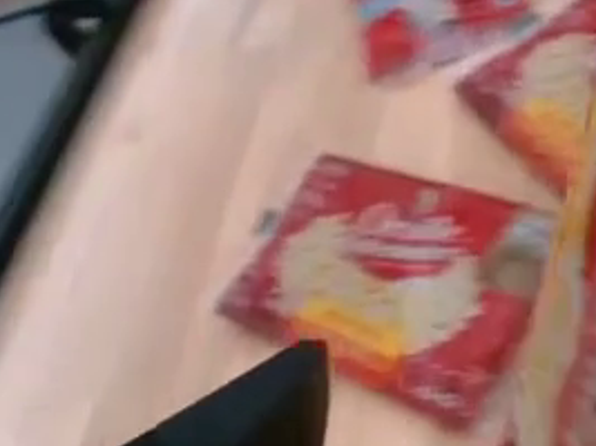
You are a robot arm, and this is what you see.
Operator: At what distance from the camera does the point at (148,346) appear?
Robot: approx. 412 millimeters
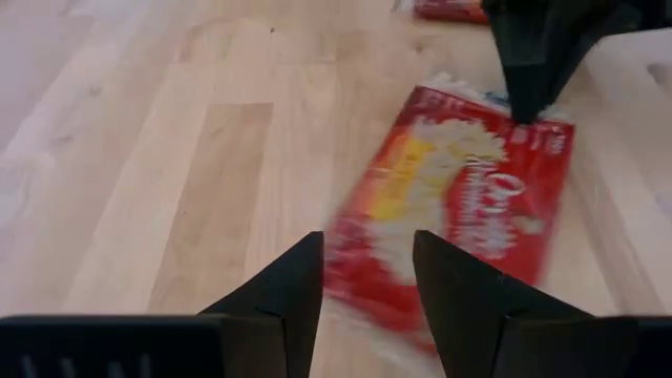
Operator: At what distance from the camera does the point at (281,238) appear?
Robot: approx. 195 millimeters
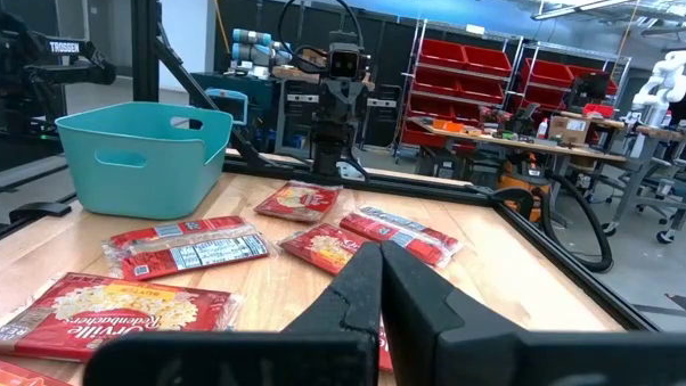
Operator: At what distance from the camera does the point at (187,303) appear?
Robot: approx. 330 millimeters
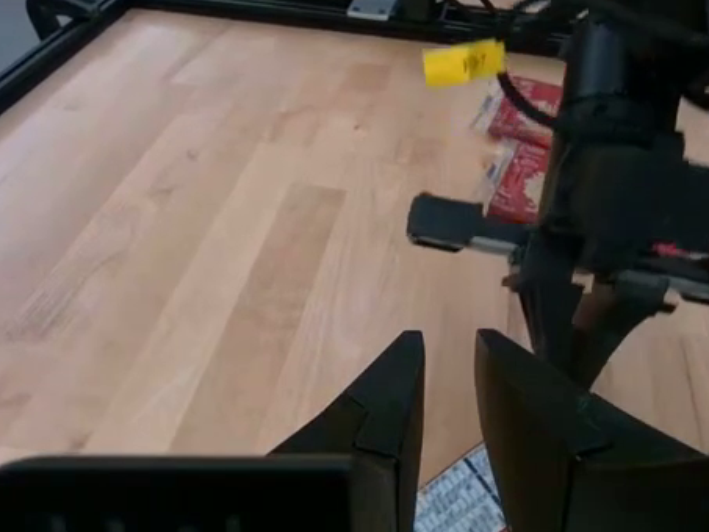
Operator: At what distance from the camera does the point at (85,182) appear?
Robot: approx. 459 millimeters
